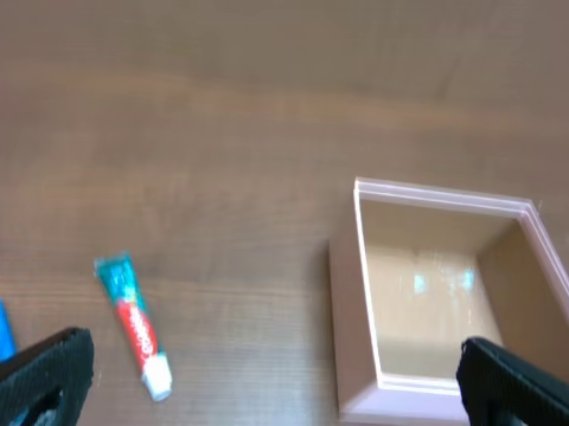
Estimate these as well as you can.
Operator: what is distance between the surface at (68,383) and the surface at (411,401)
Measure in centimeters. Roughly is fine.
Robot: 28 centimeters
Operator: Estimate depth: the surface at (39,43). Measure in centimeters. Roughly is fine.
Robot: 55 centimeters
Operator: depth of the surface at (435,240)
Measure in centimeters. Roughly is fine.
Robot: 44 centimeters
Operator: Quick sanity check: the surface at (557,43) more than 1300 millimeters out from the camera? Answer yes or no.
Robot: no
